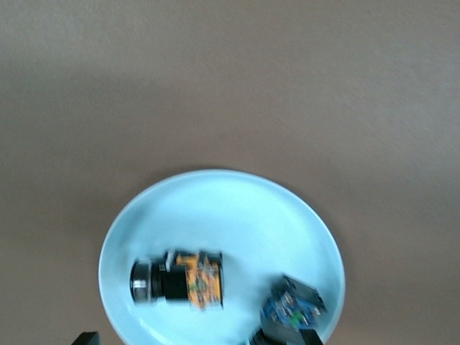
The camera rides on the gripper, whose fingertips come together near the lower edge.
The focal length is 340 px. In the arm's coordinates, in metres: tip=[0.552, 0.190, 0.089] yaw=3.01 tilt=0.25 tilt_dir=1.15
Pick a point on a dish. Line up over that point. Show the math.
Dish: at (220, 214)
Spot straight below the gripper: (216, 258)
Error right in the picture ≈ 0.002 m
Error up in the picture ≈ 0.029 m
Picture right, in the arm's axes = (cos(yaw), sin(yaw)) = (cos(3.01), sin(3.01)) = (-0.991, 0.131)
Picture up, in the arm's axes = (-sin(yaw), cos(yaw)) = (-0.131, -0.991)
Move = error right × picture right + error up × picture up = 0.002 × (-0.991, 0.131) + 0.029 × (-0.131, -0.991) = (-0.006, -0.028) m
New position = tip + move = (0.552, 0.190) + (-0.006, -0.028) = (0.546, 0.162) m
Distance to move = √((-0.006)² + (-0.028)²) = 0.029 m
Lined up before the move (within 0.02 m)? 0.029 ≥ 0.02, so no
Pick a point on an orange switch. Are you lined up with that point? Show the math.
Orange switch: at (184, 279)
Spot straight below the gripper: (216, 258)
Error right in the picture ≈ -0.021 m
Error up in the picture ≈ -0.011 m
Picture right, in the arm's axes = (cos(yaw), sin(yaw)) = (cos(3.01), sin(3.01)) = (-0.991, 0.131)
Picture up, in the arm's axes = (-sin(yaw), cos(yaw)) = (-0.131, -0.991)
Move = error right × picture right + error up × picture up = -0.021 × (-0.991, 0.131) + (-0.011) × (-0.131, -0.991) = (0.022, 0.008) m
New position = tip + move = (0.552, 0.190) + (0.022, 0.008) = (0.574, 0.198) m
Distance to move = √(0.022² + 0.008²) = 0.023 m
Lined up (within 0.02 m)? 0.023 ≥ 0.02, so no
